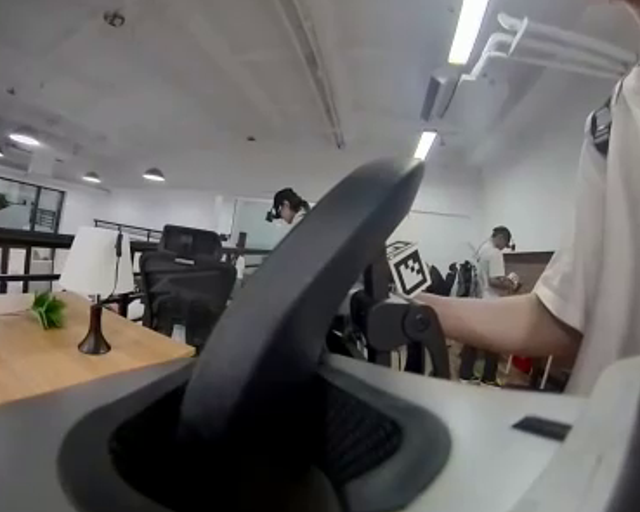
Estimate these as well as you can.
**Check which of the surface at [297, 47] and the surface at [332, 106] is farther from the camera. Answer in a sentence.**
Comparing the surface at [332, 106] and the surface at [297, 47], the more distant object is the surface at [332, 106].

**How far from the camera would you say the surface at [250, 165] is in centimetres? No need to be exact. Answer in a sentence.**
In camera coordinates, the surface at [250, 165] has a depth of 534 cm.

**Depth of the surface at [309, 125] from the viewer in centimetres? No need to be exact. Answer in a sentence.**
Along the camera's viewing axis, the surface at [309, 125] is 473 cm out.

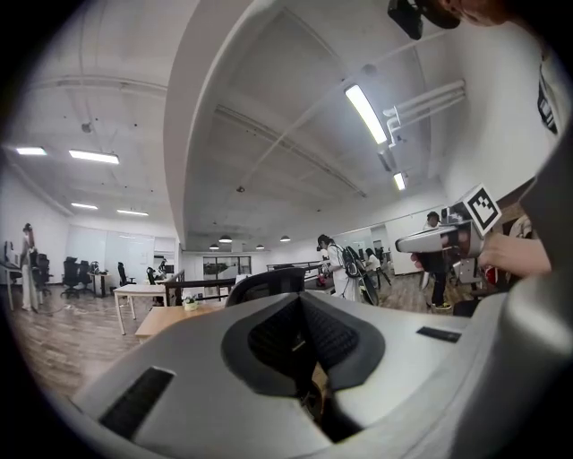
**Check which of the surface at [380, 133] and the surface at [261, 133] is farther from the camera. Answer in a sentence.**
Comparing the surface at [261, 133] and the surface at [380, 133], the more distant object is the surface at [261, 133].

**How far from the camera would you say the surface at [237, 248] is in centimetres? No need to be exact. Answer in a sentence.**
In camera coordinates, the surface at [237, 248] has a depth of 560 cm.

**Depth of the surface at [194, 238] from the viewer in centimetres? No need to be exact. Answer in a sentence.**
Along the camera's viewing axis, the surface at [194, 238] is 552 cm out.

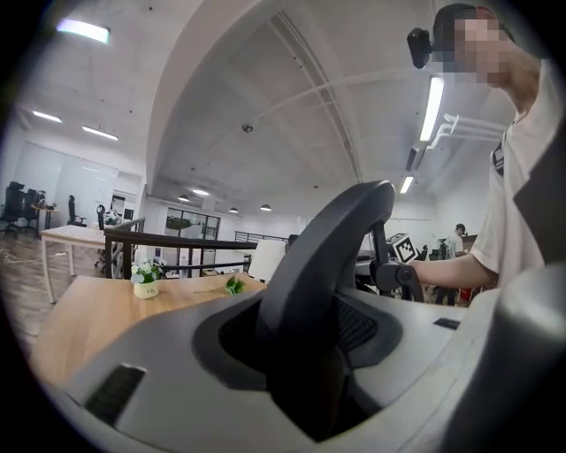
**Check which of the surface at [217, 224] and the surface at [318, 122] is farther from the camera. Answer in a sentence.**
Comparing the surface at [318, 122] and the surface at [217, 224], the more distant object is the surface at [217, 224].

**How far from the camera would you say the surface at [174, 192] is in centimetres? No need to be exact. Answer in a sentence.**
In camera coordinates, the surface at [174, 192] has a depth of 513 cm.

**Depth of the surface at [292, 100] from the viewer in centimetres? No need to be exact. Answer in a sentence.**
Along the camera's viewing axis, the surface at [292, 100] is 189 cm out.

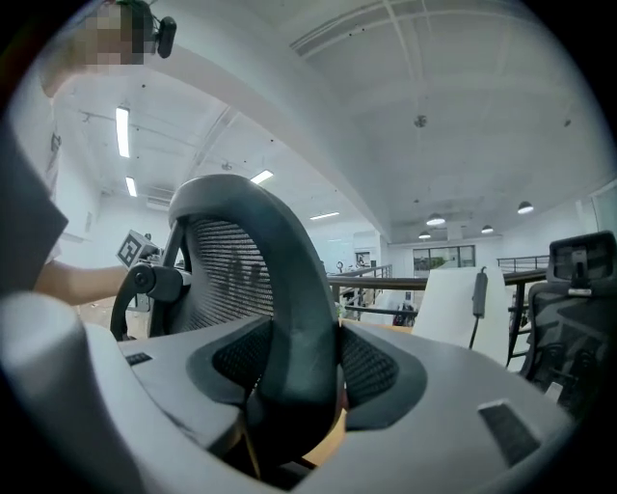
**Check which of the surface at [404, 145] and the surface at [324, 147] is farther from the camera. Answer in a sentence.**
Comparing the surface at [324, 147] and the surface at [404, 145], the more distant object is the surface at [404, 145].

**How far from the camera would you say the surface at [426, 190] is in centimetres? No need to be exact. Answer in a sentence.**
In camera coordinates, the surface at [426, 190] has a depth of 368 cm.

**Depth of the surface at [303, 135] from the viewer in centimetres? No need to be exact. Answer in a sentence.**
Along the camera's viewing axis, the surface at [303, 135] is 103 cm out.

